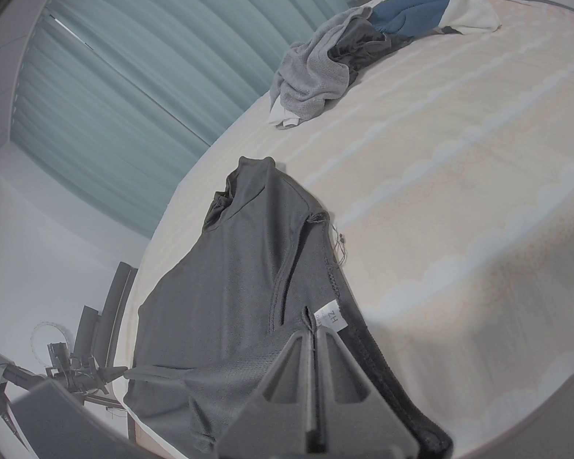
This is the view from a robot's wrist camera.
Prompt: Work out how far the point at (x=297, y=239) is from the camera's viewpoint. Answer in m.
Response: I'd say 0.160 meters.

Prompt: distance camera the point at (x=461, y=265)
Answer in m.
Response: I'd estimate 0.075 meters.

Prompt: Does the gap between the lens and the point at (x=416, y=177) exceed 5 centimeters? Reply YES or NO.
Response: YES

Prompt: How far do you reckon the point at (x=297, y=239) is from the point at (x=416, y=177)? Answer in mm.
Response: Close to 107 millimeters.

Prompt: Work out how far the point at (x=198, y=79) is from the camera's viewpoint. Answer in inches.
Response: About 44.5 inches.

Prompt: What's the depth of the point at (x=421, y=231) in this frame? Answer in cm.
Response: Depth: 10.0 centimeters.

